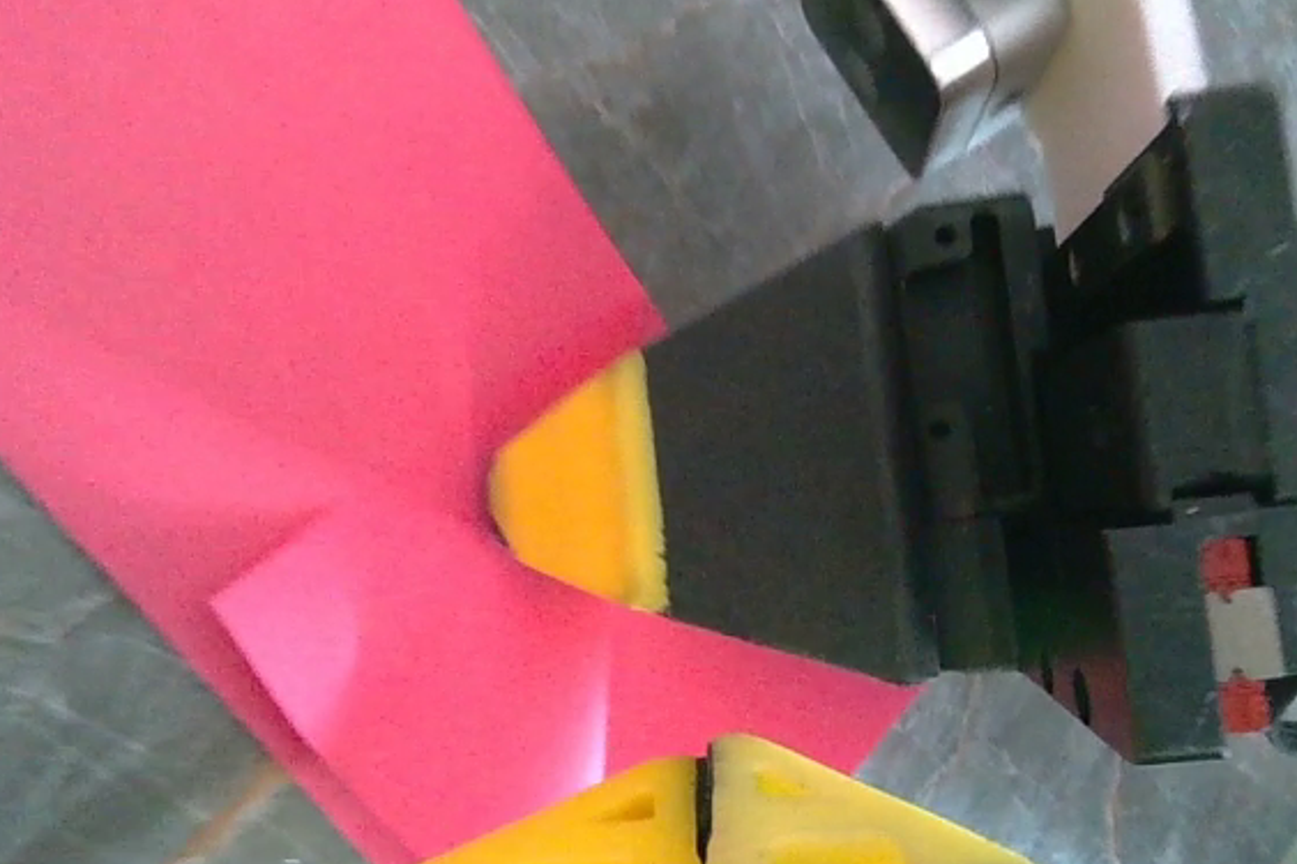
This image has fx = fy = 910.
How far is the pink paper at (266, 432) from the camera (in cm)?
14.0
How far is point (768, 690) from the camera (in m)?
0.175
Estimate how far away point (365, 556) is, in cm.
13.5
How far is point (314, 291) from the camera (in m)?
0.135
